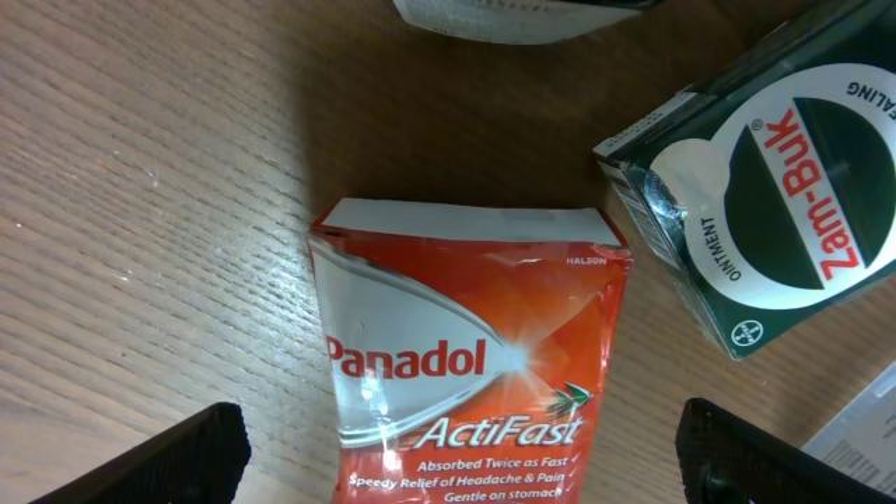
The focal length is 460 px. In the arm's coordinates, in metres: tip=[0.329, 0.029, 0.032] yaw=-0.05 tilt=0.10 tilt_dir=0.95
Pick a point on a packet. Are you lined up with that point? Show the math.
Packet: pixel (471, 293)
Spot straight below the gripper: (446, 388)
Gap right in the image ~ 0.006 m
Gap up in the image ~ 0.022 m
Image right, in the arm's axes = (cos(yaw), sin(yaw)) = (cos(-0.05), sin(-0.05)) = (0.999, -0.050)
Image up, in the arm's axes = (-sin(yaw), cos(yaw)) = (0.050, 0.999)
Move = gap right * image right + gap up * image up = 0.006 * (0.999, -0.050) + 0.022 * (0.050, 0.999) = (0.007, 0.022) m
Target = tip + move = (0.329, 0.029) + (0.007, 0.022) = (0.336, 0.051) m
Distance to move = sqrt(0.007**2 + 0.022**2) = 0.023 m
Lined up (within 0.02 m)? 0.023 >= 0.02, so no
